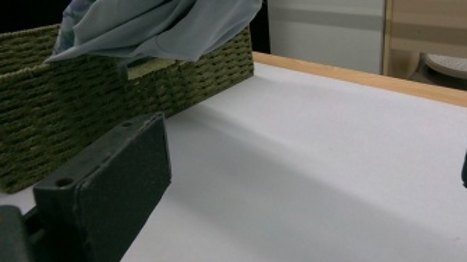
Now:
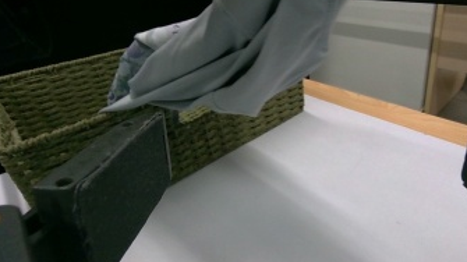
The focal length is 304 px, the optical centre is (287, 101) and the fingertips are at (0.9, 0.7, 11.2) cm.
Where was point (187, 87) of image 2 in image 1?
[131, 32]
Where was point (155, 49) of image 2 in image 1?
out of view
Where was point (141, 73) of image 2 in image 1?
[86, 18]
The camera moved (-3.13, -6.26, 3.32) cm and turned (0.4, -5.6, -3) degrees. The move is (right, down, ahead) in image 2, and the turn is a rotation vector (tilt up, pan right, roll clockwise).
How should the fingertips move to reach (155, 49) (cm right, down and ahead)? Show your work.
Same point in image 1: out of view, so can't triangulate
Depth by eye ≈ 28.8 cm
Right of the camera = (x − centre x) × depth / focal length = (155 − 287) × 28.8 / 304 = -12.5 cm
Down from the camera = (y − centre y) × depth / focal length = (49 − 101) × 28.8 / 304 = -4.9 cm
From the fingertips = (right, down, depth) − fingertips = (-12.5, -4.9, 28.8) − (0.9, 0.7, 11.2) = (-13.4, -5.6, 17.6) cm
Between the fingers? no
